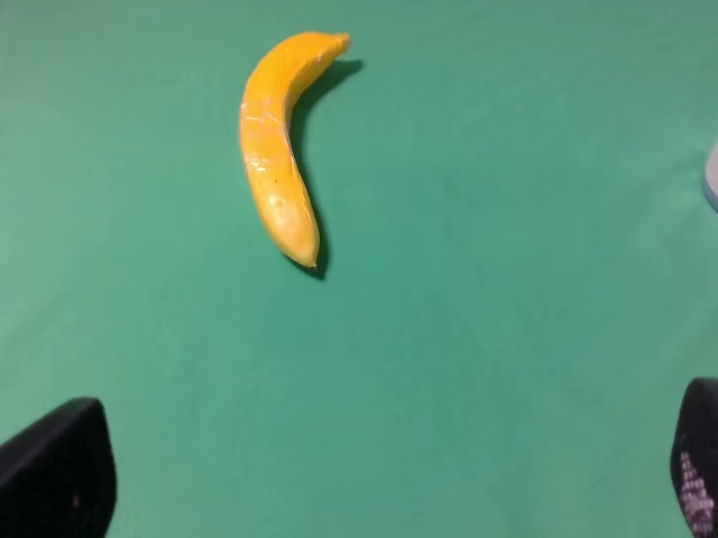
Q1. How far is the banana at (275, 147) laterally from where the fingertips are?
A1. left by 0.055 m

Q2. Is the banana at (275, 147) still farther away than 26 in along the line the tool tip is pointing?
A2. no

